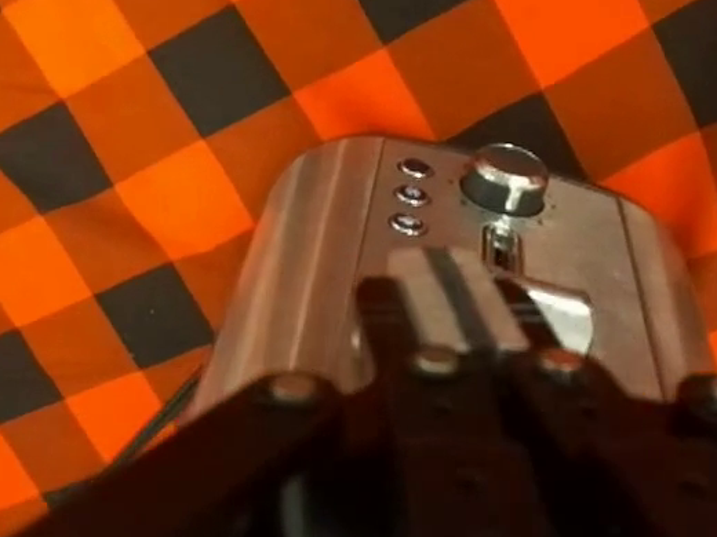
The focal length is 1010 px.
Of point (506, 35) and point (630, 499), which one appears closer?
point (630, 499)

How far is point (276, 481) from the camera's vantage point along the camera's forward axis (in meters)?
0.114

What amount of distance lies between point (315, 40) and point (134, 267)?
127mm

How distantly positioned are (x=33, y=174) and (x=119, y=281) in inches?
2.31

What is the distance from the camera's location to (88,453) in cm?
47.1

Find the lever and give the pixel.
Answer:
(560, 314)

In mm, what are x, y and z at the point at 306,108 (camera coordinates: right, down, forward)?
(-20, -62, 387)

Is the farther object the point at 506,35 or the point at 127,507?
the point at 506,35

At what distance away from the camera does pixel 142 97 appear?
0.392 meters

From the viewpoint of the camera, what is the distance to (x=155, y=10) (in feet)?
1.236

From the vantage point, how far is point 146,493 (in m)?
0.103

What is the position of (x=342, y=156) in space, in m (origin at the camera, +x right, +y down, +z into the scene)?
(-0.006, -0.040, 0.359)

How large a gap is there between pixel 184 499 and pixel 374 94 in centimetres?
29.5

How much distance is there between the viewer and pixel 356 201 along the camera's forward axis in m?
0.327

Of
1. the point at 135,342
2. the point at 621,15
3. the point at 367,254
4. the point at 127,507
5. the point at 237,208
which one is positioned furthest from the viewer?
the point at 135,342

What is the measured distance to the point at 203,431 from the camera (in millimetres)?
114

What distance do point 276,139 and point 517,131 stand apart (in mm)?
92

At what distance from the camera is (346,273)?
292mm
